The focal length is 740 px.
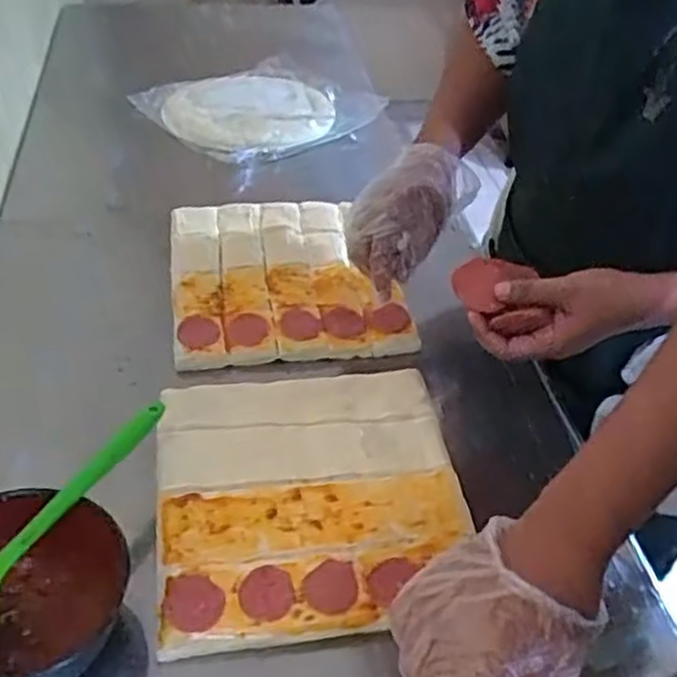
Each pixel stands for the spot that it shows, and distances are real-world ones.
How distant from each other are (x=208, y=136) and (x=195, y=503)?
73.6cm

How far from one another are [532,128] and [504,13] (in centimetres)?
15.6

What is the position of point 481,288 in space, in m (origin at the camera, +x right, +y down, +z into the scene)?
(0.120, -0.042, 0.622)

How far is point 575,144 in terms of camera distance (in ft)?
2.056

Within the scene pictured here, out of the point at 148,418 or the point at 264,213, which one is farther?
the point at 264,213

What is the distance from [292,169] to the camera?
1194 mm

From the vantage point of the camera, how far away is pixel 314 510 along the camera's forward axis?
606 mm

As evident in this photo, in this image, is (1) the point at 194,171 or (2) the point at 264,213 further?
(1) the point at 194,171

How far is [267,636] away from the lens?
52.8 centimetres

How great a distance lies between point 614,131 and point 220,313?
0.412 metres

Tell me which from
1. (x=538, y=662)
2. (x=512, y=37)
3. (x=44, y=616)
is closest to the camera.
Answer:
(x=538, y=662)

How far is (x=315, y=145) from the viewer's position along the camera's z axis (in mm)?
1212

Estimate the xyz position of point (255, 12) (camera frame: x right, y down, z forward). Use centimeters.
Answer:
(-17.5, -68.3, 155.5)

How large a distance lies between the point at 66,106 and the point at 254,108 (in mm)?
307

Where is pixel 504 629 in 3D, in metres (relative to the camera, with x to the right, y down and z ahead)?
(0.085, 0.148, 0.379)

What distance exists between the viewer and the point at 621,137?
0.583 m

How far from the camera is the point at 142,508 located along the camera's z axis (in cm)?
63.9

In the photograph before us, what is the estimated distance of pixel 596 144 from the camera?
1.958 ft

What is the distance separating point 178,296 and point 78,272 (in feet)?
0.360

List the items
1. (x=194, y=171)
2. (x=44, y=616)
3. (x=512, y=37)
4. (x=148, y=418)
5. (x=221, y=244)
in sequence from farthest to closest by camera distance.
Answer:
1. (x=194, y=171)
2. (x=221, y=244)
3. (x=512, y=37)
4. (x=148, y=418)
5. (x=44, y=616)

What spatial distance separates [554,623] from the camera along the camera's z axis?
0.387 meters

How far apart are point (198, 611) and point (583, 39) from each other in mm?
539

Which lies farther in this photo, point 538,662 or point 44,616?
point 44,616
